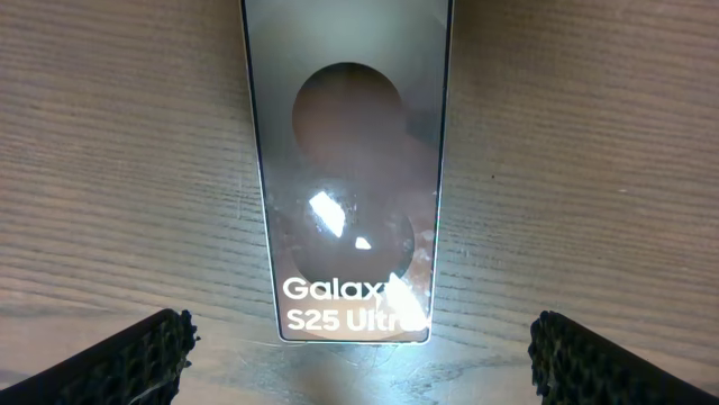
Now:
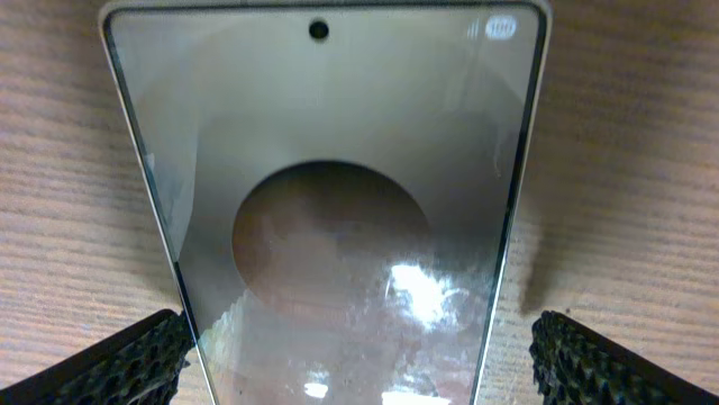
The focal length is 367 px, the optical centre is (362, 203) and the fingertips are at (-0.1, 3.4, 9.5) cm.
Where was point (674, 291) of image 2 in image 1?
[555, 161]
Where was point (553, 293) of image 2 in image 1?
[481, 161]
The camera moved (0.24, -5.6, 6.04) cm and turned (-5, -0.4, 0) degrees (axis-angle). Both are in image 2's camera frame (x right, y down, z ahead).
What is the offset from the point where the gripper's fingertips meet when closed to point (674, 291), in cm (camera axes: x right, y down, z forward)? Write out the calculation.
Match in image 1: (555, 161)
Lens distortion: small
Corrected for the turn = (555, 161) rotated by (5, 0.4, 0) degrees = (561, 128)
Parallax in y = 128 - 291 = -163 px
Pixels from centre = 128 - 203 = -75 px
Depth = (focal length · move down - pixels from centre · move ahead) / parallax = (367 · (-5.6) - (-75) · 6.04) / (-163) = (-2055.2 - (-453)) / (-163) = -1602.2 / (-163) = 9.8 cm
Right of the camera = (x - centre x) · depth / focal length = (674 - 362) · 9.8 / 367 = 8.3 cm
Down from the camera = (y - centre y) · depth / focal length = (291 - 203) · 9.8 / 367 = 2.3 cm
Offset = (right, down, depth) - fingertips = (8.3, 2.3, 9.8) - (-0.1, 3.4, 9.5) = (8.4, -1.1, 0.3) cm
Between the fingers? no
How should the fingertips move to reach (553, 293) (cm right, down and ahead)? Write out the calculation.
Match in image 1: (481, 161)
Lens distortion: small
Corrected for the turn = (481, 161) rotated by (5, 0.4, 0) degrees = (486, 128)
Parallax in y = 128 - 293 = -165 px
Pixels from centre = 128 - 203 = -75 px
Depth = (focal length · move down - pixels from centre · move ahead) / parallax = (367 · (-5.6) - (-75) · 6.04) / (-165) = (-2055.2 - (-453)) / (-165) = -1602.2 / (-165) = 9.7 cm
Right of the camera = (x - centre x) · depth / focal length = (553 - 362) · 9.7 / 367 = 5.0 cm
Down from the camera = (y - centre y) · depth / focal length = (293 - 203) · 9.7 / 367 = 2.4 cm
Offset = (right, down, depth) - fingertips = (5.0, 2.4, 9.7) - (-0.1, 3.4, 9.5) = (5.1, -1.0, 0.2) cm
Between the fingers? no
